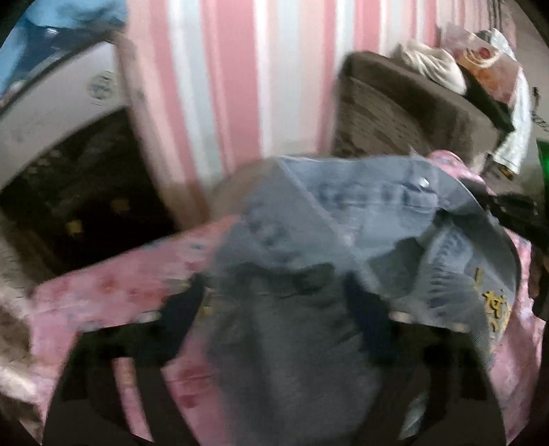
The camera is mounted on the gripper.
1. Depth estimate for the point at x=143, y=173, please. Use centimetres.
30.4 centimetres.
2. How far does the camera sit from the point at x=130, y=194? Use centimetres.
33.1 centimetres.
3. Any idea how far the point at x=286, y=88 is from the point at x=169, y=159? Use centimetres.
43.7 centimetres.
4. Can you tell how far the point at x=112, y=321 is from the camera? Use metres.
0.185 metres.
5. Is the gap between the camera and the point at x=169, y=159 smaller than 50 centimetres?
No.
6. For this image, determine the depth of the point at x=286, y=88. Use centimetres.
60.0 centimetres.
